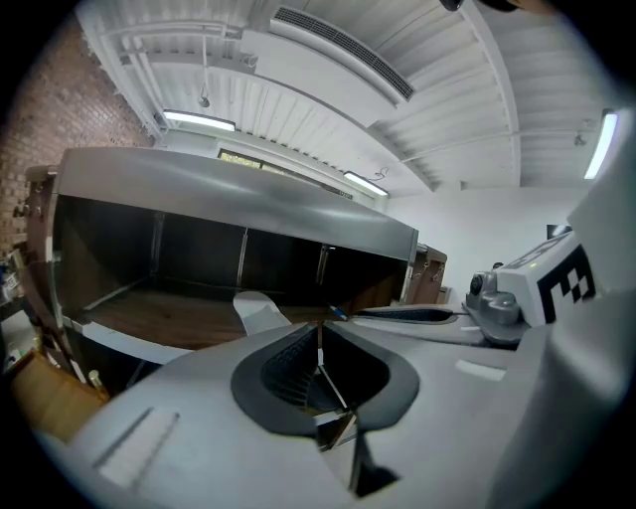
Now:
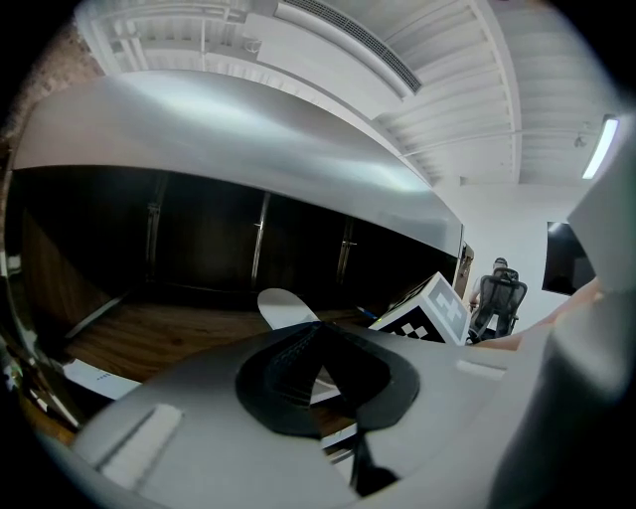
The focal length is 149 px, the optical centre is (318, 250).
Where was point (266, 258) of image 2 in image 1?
[250, 260]
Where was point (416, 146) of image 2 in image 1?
[414, 152]
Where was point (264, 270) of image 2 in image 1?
[249, 269]
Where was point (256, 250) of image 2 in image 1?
[242, 251]
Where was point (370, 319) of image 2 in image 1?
[339, 318]
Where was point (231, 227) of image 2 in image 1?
[220, 232]
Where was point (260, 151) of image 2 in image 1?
[198, 198]
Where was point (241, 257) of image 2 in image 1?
[229, 258]
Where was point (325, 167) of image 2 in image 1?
[233, 201]
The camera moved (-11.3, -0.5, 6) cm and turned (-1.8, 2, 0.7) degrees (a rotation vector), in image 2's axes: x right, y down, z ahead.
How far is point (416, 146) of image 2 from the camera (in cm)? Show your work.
Match in image 1: (414, 152)
Lens distortion: too large to triangulate
Estimated depth ≈ 199.5 cm
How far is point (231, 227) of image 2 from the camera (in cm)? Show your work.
Match in image 1: (220, 232)
Lens distortion: too large to triangulate
Estimated depth ≈ 44.3 cm
